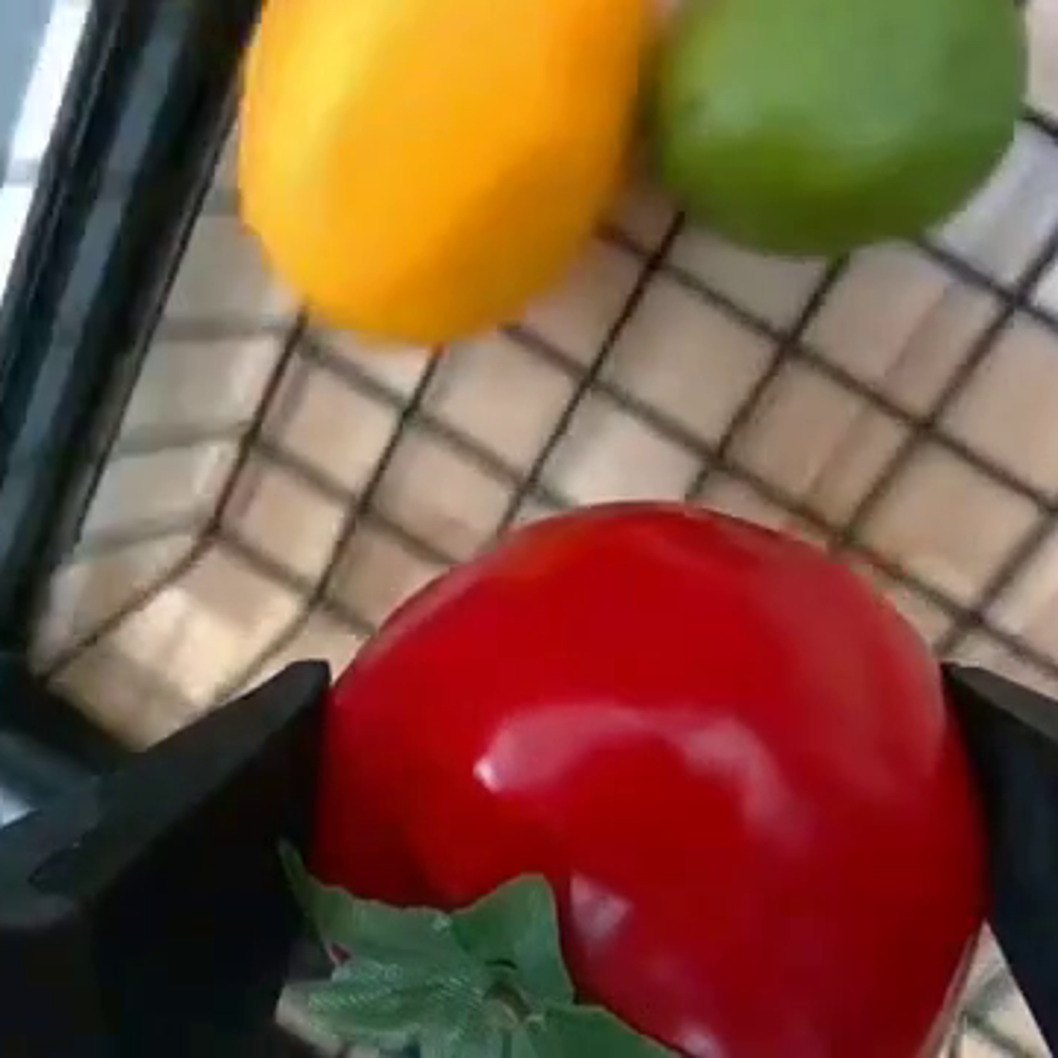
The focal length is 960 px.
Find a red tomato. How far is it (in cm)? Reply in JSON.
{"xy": [639, 718], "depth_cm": 7.8}
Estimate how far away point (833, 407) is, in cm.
17.6
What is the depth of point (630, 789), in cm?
7.6
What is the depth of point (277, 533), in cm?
21.4
